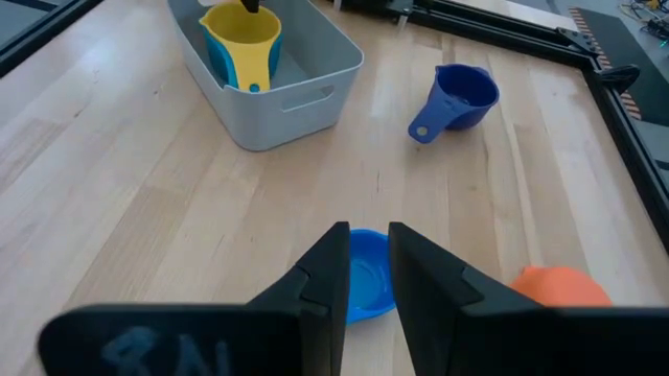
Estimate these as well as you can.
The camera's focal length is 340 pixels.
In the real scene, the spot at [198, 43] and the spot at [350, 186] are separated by 10.0 inches, point to point.
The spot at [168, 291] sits 9.8 inches from the camera.
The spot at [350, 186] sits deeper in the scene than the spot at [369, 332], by 3.1 inches.
